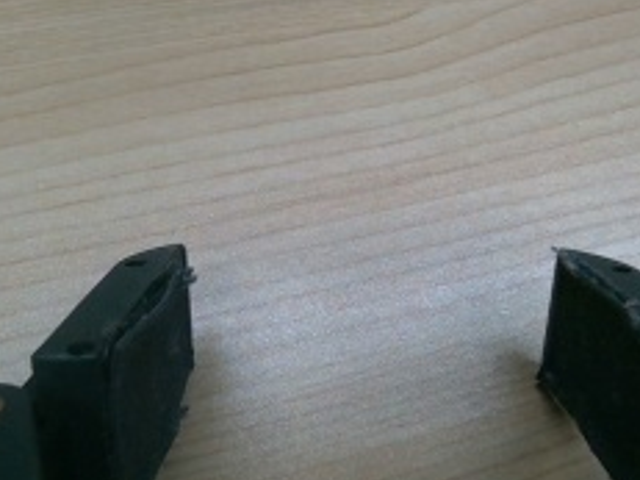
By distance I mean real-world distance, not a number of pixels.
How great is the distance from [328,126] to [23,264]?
0.228ft

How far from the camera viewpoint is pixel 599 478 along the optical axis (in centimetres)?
9.7

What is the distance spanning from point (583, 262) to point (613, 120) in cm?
6.5

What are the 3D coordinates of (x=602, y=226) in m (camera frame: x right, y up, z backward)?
(0.057, 0.003, -0.123)

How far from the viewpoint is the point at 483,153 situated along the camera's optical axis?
0.132 meters

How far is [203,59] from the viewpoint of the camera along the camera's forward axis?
146mm

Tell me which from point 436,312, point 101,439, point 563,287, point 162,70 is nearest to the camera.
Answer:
point 101,439

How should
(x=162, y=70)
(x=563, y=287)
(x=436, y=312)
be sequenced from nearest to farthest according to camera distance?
(x=563, y=287) → (x=436, y=312) → (x=162, y=70)

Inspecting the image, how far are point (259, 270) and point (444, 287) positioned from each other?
36mm

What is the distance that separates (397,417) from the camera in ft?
0.334

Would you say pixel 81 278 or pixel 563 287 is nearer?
pixel 563 287

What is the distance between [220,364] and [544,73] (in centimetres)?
10.2

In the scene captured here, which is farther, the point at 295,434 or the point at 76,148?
the point at 76,148

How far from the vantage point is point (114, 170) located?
0.128 meters

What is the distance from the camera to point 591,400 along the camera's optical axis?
8.2cm

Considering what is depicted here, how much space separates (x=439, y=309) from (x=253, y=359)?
1.40 inches

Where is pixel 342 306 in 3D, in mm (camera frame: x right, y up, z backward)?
(4, -12, -112)

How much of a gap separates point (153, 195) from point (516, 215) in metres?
0.075

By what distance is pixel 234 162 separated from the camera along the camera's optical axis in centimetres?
13.0

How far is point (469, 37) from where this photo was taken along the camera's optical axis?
15.1cm

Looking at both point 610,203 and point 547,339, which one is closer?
point 547,339

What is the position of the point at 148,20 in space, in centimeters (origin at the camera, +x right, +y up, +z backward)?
(-4.3, 5.5, -15.3)

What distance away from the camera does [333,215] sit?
0.403ft
